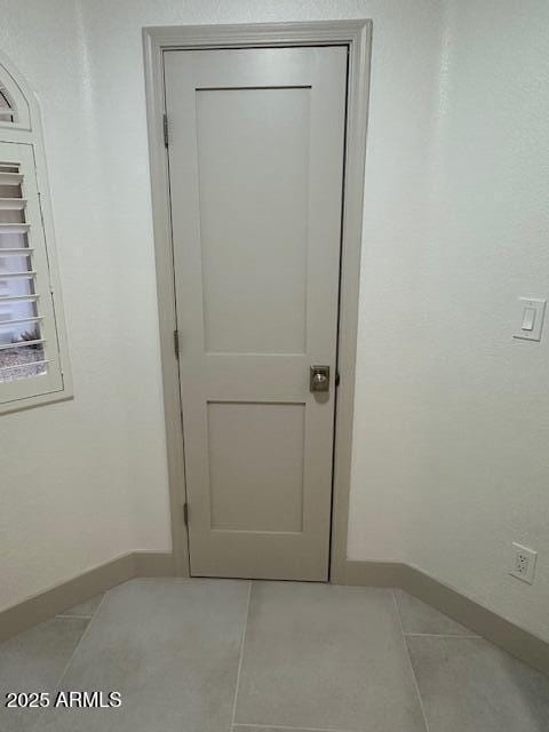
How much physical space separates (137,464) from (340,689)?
113 centimetres

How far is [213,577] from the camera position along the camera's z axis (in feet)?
6.82

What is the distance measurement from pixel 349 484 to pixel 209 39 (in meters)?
1.72

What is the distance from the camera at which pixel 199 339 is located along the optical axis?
1825 mm

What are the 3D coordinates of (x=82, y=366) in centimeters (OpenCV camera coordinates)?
(-74, 0, 178)

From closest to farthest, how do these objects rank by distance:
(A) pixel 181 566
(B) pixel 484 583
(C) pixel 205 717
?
(C) pixel 205 717
(B) pixel 484 583
(A) pixel 181 566

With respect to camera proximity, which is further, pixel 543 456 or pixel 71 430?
pixel 71 430

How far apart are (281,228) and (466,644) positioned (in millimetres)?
1698

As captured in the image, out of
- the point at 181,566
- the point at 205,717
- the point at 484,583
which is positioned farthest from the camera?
the point at 181,566

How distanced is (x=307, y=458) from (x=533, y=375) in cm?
89

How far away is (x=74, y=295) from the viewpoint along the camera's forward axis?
1.71 metres

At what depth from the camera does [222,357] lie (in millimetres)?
1840

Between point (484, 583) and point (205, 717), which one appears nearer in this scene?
point (205, 717)

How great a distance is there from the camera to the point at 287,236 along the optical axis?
5.63 ft

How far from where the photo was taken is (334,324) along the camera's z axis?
5.82ft

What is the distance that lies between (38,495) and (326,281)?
1.37 m

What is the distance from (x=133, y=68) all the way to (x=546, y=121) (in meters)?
1.35

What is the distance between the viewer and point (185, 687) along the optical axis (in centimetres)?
155

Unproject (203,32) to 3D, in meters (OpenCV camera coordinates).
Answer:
(-0.24, -1.12, 1.55)

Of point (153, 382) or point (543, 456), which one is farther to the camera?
point (153, 382)

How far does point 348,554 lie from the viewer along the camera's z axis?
79.3 inches

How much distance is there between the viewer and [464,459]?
1722 millimetres

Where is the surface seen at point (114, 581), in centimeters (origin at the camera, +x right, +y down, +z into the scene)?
(-70, 94, 202)
